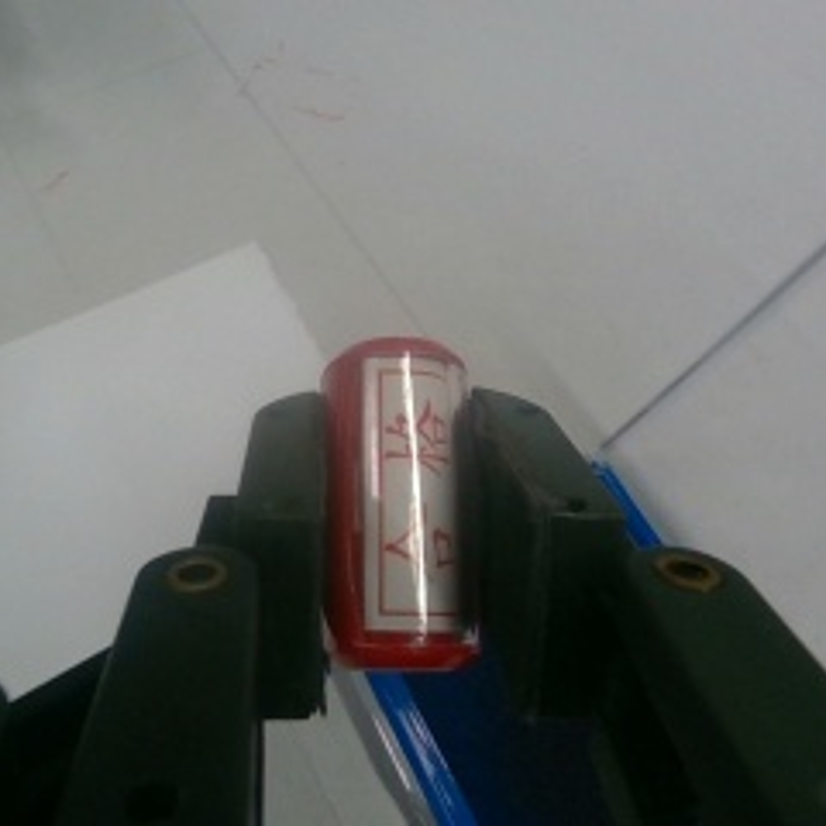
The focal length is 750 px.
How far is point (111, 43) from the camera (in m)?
0.307
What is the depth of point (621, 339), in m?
0.236
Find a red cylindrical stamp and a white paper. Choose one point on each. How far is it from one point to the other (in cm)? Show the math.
Red cylindrical stamp: at (394, 383), depth ≈ 9.6 cm
White paper: at (32, 466), depth ≈ 21.7 cm
Difference across the image ≈ 9.6 cm
Depth difference = 21.7 - 9.6 = 12.1 cm
Total distance = √(difference across the image² + depth difference²) = √(9.6² + 12.1²) = 15.4 cm
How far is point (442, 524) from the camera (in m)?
0.091
